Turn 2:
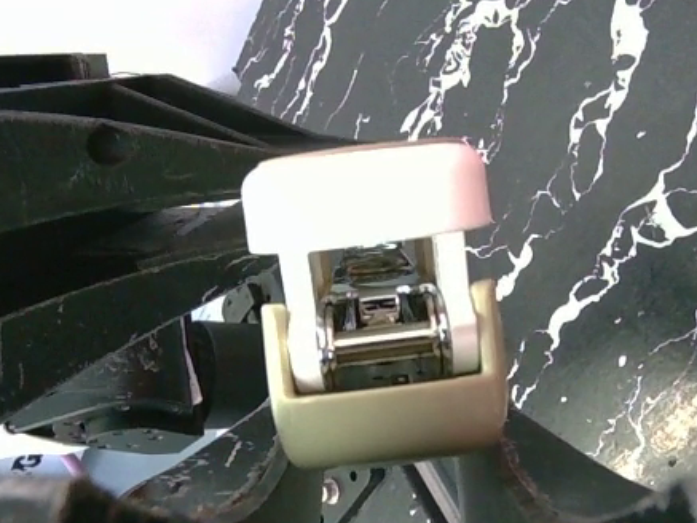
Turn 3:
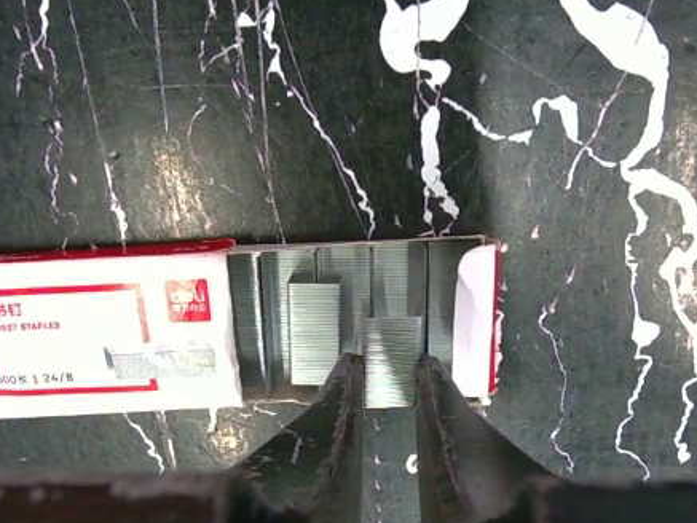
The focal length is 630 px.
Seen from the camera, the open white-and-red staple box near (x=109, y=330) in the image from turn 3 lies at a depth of 15.0 cm.
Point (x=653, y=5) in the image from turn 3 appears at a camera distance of 13.6 cm.
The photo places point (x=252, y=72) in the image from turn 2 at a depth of 50.6 cm.
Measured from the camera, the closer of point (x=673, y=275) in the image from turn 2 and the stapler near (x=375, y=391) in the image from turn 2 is the stapler near (x=375, y=391) in the image from turn 2.
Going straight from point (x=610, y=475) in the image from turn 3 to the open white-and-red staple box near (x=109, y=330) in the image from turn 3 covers 13.5 cm.
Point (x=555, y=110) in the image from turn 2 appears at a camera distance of 26.4 cm.
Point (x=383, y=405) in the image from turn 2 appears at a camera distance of 8.7 cm.
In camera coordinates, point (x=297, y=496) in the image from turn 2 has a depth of 9.7 cm.
